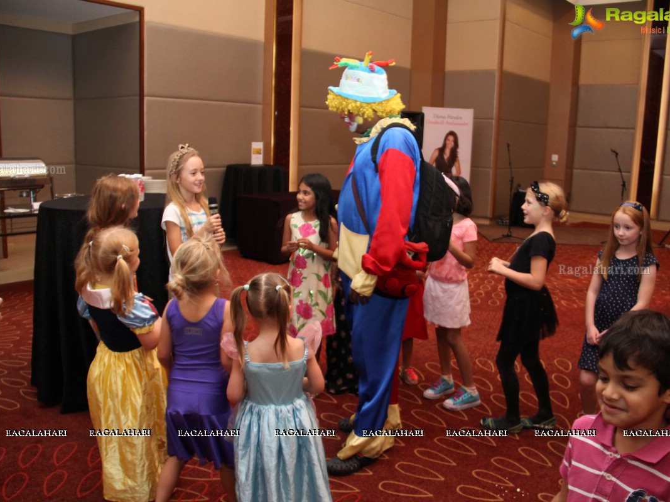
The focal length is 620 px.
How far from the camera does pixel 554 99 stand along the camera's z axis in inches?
425

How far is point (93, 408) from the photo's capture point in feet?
7.26

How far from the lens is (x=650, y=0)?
939 centimetres

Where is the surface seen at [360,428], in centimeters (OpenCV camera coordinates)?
(10, 71, 245)

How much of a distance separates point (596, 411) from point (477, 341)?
5.05 ft

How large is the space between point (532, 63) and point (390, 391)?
898 cm

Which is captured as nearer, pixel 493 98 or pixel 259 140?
pixel 259 140

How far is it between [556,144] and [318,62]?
17.1ft

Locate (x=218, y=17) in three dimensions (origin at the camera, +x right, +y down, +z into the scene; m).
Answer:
(-1.26, -2.53, 6.69)

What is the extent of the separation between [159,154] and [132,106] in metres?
0.56

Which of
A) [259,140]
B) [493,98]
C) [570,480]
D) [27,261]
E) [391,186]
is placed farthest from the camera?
[493,98]

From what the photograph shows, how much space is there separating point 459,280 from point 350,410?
84 centimetres

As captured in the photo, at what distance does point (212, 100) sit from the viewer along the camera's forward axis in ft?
22.2

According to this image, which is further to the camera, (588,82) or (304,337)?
(588,82)

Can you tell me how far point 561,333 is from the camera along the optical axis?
4.33m

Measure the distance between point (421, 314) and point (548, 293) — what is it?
0.72 metres

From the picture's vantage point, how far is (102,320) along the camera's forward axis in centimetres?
216

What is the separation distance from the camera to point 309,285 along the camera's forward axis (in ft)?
9.97

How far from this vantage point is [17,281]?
17.6 feet

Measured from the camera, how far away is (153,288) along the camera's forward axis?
2.92 metres

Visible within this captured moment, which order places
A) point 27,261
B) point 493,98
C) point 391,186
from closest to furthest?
point 391,186 < point 27,261 < point 493,98

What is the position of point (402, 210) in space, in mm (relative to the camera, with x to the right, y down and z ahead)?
(247, -147, 2239)

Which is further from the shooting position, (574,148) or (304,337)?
(574,148)
